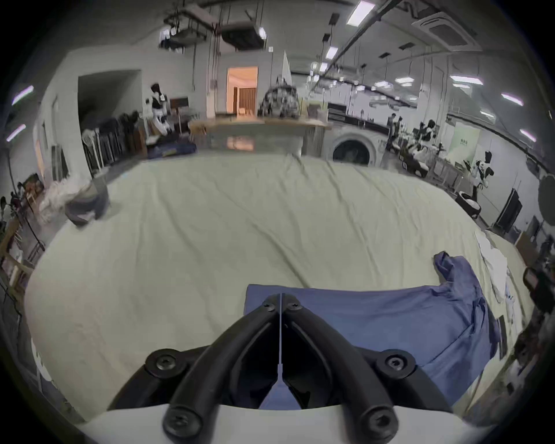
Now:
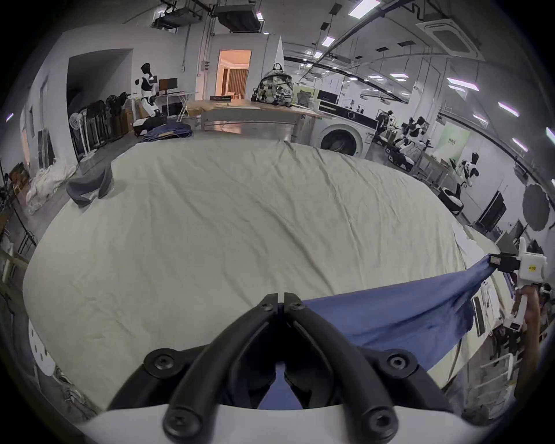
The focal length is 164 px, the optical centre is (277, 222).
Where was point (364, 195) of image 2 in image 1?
[381, 208]
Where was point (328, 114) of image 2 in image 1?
[337, 124]
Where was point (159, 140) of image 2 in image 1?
[162, 158]
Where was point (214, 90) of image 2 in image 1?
[225, 107]
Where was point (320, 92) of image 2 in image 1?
[329, 104]
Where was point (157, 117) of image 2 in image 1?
[169, 135]
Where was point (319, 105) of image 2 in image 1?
[328, 116]
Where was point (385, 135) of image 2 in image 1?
[397, 142]
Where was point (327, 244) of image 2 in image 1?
[338, 273]
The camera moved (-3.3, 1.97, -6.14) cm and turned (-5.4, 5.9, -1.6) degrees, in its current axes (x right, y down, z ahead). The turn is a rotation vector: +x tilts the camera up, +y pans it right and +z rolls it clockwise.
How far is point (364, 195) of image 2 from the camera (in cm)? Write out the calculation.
Match in image 1: (381, 208)
Lens distortion: too large to triangulate
Depth ≈ 55.1 cm
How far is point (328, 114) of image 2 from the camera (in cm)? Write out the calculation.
Match in image 1: (337, 124)
Lens distortion: too large to triangulate
Depth ≈ 114.3 cm
